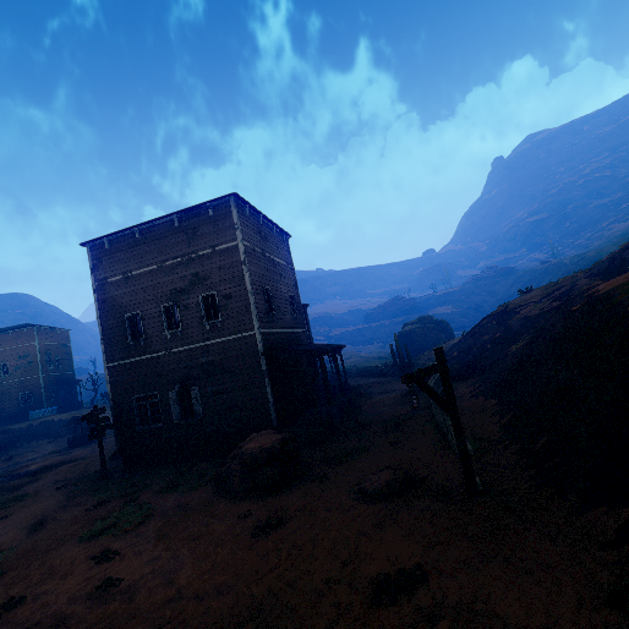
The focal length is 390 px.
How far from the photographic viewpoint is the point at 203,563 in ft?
26.0

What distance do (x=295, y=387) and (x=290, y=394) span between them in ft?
3.25

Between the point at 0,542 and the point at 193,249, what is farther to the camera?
the point at 193,249

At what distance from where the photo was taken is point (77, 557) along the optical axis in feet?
30.9

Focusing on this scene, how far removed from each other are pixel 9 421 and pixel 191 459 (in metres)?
42.2

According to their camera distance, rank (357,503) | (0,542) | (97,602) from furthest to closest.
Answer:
(0,542) → (357,503) → (97,602)

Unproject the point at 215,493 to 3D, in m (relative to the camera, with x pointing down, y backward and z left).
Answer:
(5.54, -12.10, 3.07)

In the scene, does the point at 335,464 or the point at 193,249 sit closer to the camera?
the point at 335,464

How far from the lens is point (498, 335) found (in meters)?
25.7

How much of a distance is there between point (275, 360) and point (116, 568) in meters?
10.3

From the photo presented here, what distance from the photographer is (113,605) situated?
23.0 feet

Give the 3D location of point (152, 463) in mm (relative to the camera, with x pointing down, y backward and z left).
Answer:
(6626, -17287, 7263)

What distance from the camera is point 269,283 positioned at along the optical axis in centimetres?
1939

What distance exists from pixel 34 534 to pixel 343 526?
33.3ft

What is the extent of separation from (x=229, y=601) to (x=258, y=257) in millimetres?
14342

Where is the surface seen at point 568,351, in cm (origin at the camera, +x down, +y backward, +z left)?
(91, -992, -620)

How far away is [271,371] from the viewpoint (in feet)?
55.5

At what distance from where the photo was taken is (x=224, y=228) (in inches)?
673

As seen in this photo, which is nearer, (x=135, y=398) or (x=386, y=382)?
(x=135, y=398)

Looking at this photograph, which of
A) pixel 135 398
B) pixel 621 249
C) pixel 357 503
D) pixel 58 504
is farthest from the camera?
pixel 621 249

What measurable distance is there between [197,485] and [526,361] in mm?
12501

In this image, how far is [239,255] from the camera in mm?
16891

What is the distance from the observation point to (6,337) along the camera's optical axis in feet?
151
